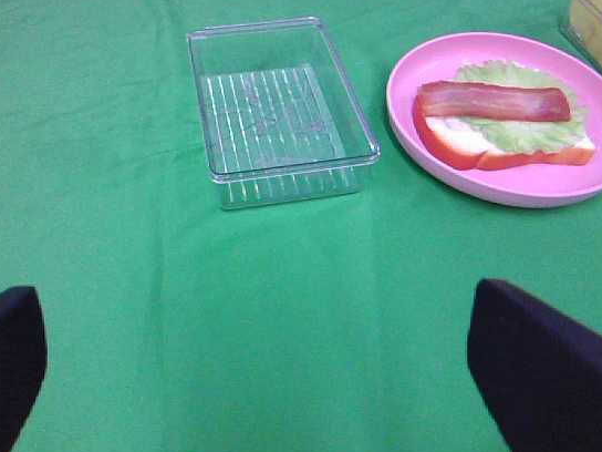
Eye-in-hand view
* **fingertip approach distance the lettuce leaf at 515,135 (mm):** 341
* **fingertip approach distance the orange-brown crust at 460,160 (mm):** 333
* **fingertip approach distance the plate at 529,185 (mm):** 319
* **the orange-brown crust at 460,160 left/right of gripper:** right
